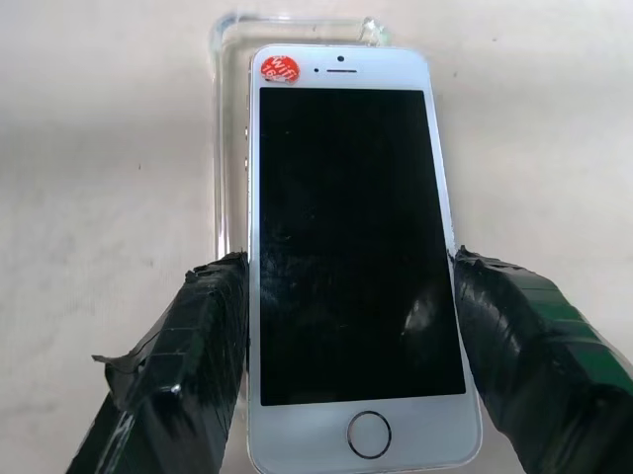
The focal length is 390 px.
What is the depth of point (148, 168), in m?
0.117
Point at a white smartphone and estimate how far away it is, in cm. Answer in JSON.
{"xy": [361, 387], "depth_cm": 9.2}
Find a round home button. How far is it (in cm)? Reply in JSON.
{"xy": [368, 430], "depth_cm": 9.0}
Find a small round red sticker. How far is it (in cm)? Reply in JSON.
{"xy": [278, 68], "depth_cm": 11.7}
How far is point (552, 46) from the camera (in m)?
0.146
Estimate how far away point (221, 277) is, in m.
0.084
